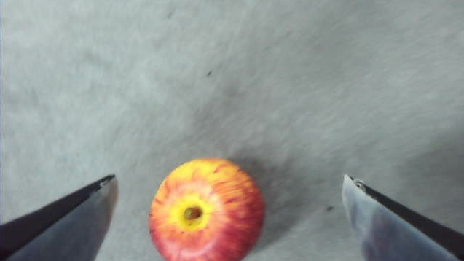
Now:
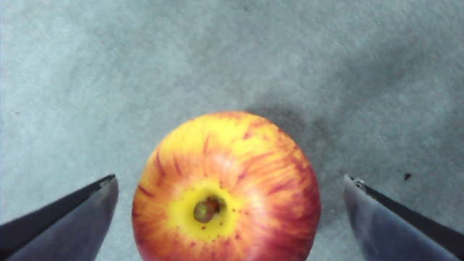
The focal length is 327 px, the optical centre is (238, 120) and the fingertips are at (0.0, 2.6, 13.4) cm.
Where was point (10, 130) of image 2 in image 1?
[71, 166]
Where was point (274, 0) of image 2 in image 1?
[249, 90]
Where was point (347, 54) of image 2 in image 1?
[292, 126]
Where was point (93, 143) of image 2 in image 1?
[126, 177]
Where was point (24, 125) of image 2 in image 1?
[81, 163]
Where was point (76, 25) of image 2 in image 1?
[123, 99]
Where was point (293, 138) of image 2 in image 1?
[251, 177]
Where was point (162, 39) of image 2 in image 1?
[177, 111]
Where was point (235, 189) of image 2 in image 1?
[207, 200]
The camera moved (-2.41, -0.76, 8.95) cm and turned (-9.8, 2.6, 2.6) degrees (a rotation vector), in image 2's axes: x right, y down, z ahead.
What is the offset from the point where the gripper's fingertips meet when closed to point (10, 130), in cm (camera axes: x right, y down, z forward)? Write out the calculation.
In image 1: (71, 166)
Lens distortion: small
With the camera's turn undone = (71, 166) rotated by (9.8, -2.6, -2.6) degrees = (55, 118)
Disparity in x = 55 - 10 = 45 px
Pixels from centre = 55 - 238 = -183 px
Depth = (focal length * move right - pixels from centre * move ahead) / disparity = (327 * (-2.41) - (-183) * 8.95) / 45 = (-788.07 - (-1637.85)) / 45 = 849.78 / 45 = 18.9 cm
Right of the camera = (x - centre x) * depth / focal length = (10 - 238) * 18.9 / 327 = -13.2 cm
Down from the camera = (y - centre y) * depth / focal length = (130 - 120) * 18.9 / 327 = 0.6 cm
Offset = (right, down, depth) - fingertips = (-13.2, 0.6, 18.9) - (0.0, 2.6, 13.4) = (-13.2, -2.0, 5.5) cm
Between the fingers? no
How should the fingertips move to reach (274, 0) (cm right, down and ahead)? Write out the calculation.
In image 1: (249, 90)
Lens distortion: small
With the camera's turn undone = (249, 90) rotated by (9.8, -2.6, -2.6) degrees = (232, 32)
Disparity in x = 232 - 274 = -42 px
Pixels from centre = 232 - 238 = -6 px
Depth = (focal length * move right - pixels from centre * move ahead) / disparity = (327 * (-2.41) - (-6) * 8.95) / (-42) = (-788.07 - (-53.7)) / (-42) = -734.37 / (-42) = 17.5 cm
Right of the camera = (x - centre x) * depth / focal length = (274 - 238) * 17.5 / 327 = 1.9 cm
Down from the camera = (y - centre y) * depth / focal length = (0 - 120) * 17.5 / 327 = -6.4 cm
Offset = (right, down, depth) - fingertips = (1.9, -6.4, 17.5) - (0.0, 2.6, 13.4) = (1.9, -9.0, 4.1) cm
Between the fingers? no
